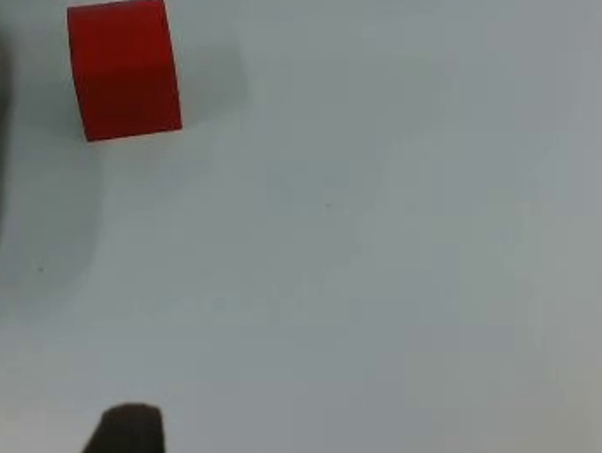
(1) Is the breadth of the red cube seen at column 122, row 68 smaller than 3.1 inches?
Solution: Yes.
